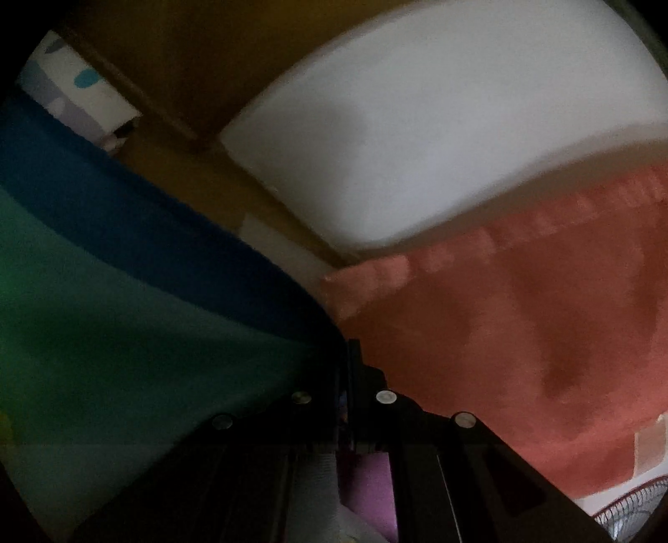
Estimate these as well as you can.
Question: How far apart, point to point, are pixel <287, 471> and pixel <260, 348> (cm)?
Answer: about 6.4cm

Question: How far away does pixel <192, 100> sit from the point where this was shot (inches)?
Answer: about 3.8in

